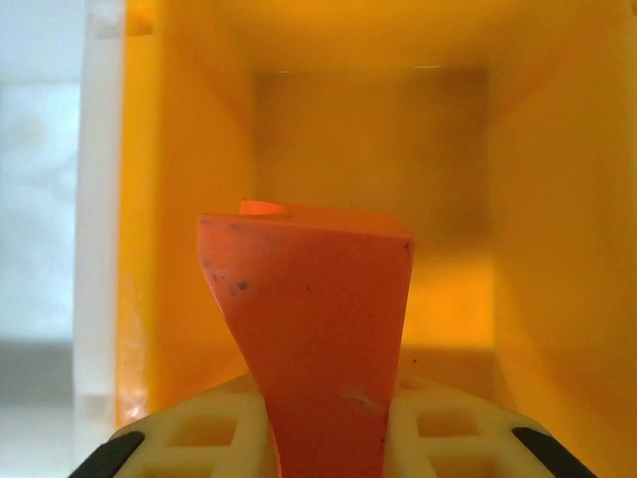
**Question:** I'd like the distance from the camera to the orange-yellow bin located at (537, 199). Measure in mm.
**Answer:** 122 millimeters or so.

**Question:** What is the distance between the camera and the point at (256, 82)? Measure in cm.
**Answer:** 16.2 centimeters from the camera.

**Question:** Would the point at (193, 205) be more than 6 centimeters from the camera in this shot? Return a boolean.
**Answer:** true

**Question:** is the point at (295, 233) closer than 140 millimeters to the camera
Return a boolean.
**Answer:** true

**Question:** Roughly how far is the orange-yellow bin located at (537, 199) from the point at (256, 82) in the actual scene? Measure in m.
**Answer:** Just about 0.116 meters.

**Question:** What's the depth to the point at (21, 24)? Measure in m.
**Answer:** Roughly 0.171 meters from the viewpoint.

